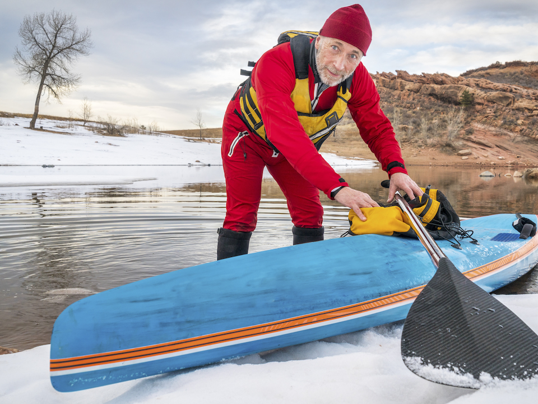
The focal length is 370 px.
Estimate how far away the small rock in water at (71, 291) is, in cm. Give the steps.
Edges: (45, 292), (97, 292)
Actual span ≈ 38.7 cm
Span in pixels = 97 - 45 = 52 px
Depth = focal length * actual span / span in pixels = 370 * 38.7 / 52 = 275.4 cm
